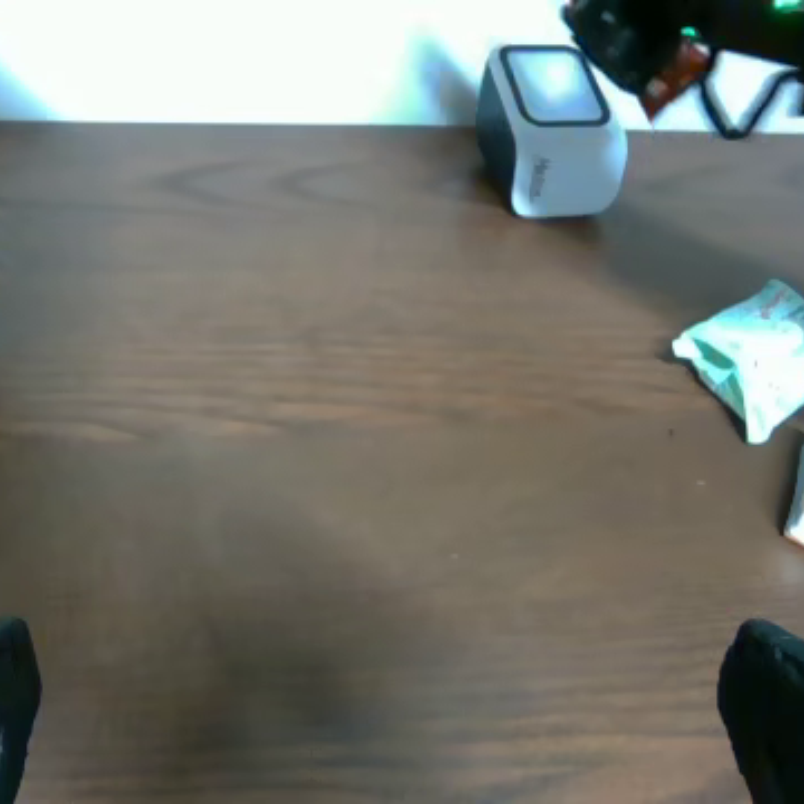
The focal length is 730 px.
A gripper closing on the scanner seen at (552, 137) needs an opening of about 11 centimetres.
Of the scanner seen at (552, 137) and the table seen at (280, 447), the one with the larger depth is the scanner.
